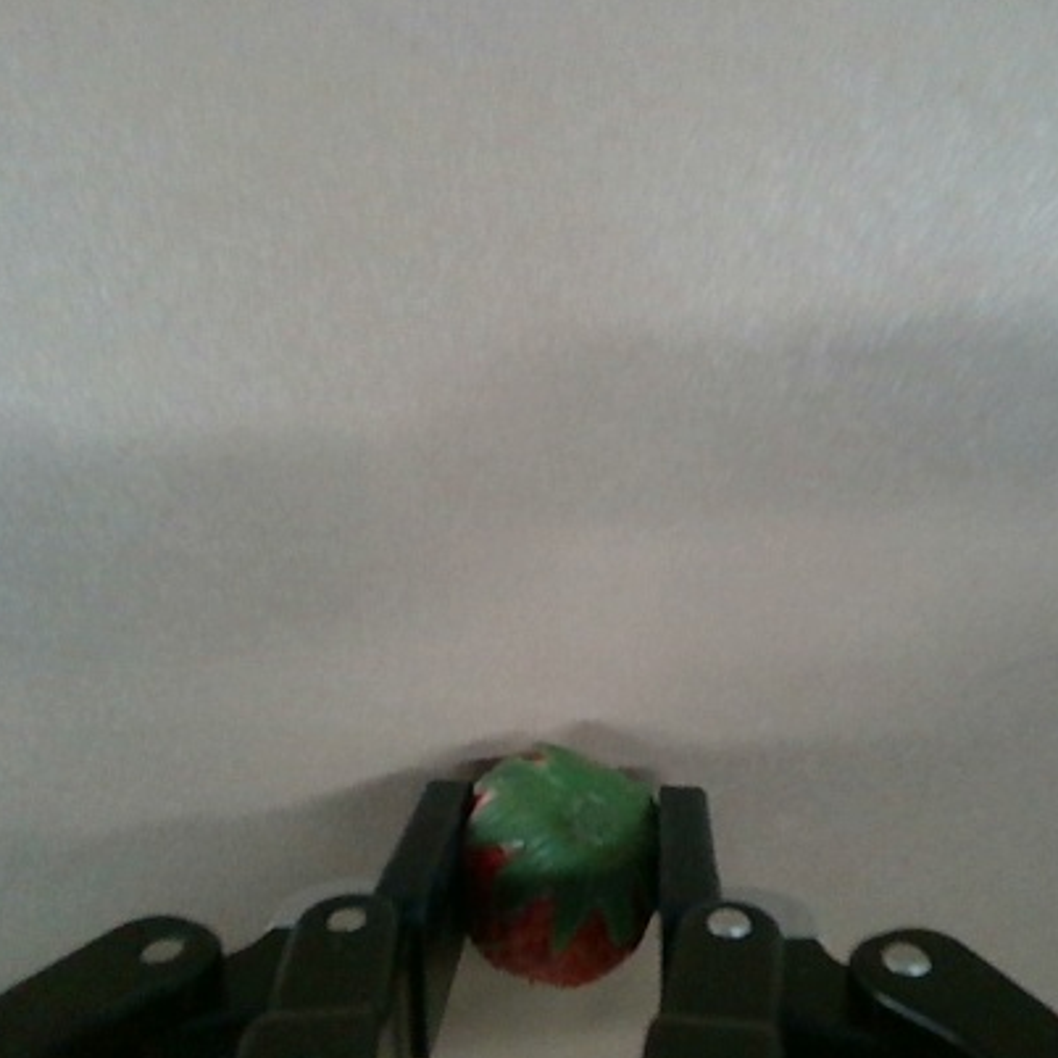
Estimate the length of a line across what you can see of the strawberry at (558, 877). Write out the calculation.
Real size ≈ 3.2 cm
Opposite edges: (541, 982), (579, 753)
Apparent size = √((579 - 541)² + (982 - 753)²) = 232 px
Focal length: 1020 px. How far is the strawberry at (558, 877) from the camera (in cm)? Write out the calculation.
Depth = focal length × real size / apparent size = 1020 × 3.2 / 232 = 14.1 cm
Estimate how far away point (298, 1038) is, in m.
0.090
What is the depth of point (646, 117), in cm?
15.5
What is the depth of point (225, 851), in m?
0.159
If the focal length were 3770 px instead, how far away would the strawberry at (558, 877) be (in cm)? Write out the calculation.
Depth = focal length × real size / apparent size = 3770 × 3.2 / 232 = 52.0 cm
